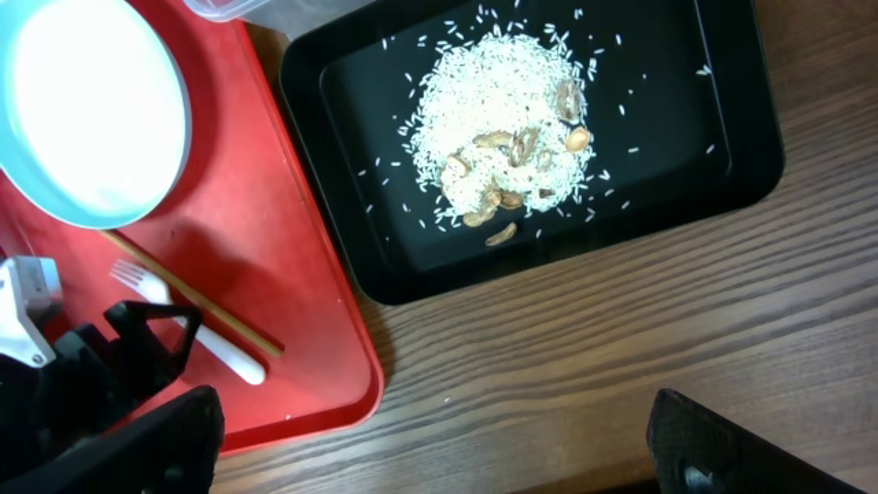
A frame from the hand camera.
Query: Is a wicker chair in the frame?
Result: nope
Query: At which pixel can you see the red tray, and how far away, in m?
Result: (x=297, y=287), 0.361 m
Query: What's the approach distance from the fingertips to the black tray located at (x=742, y=137), in m? Answer in a sentence.
Result: I'd say 0.205 m.
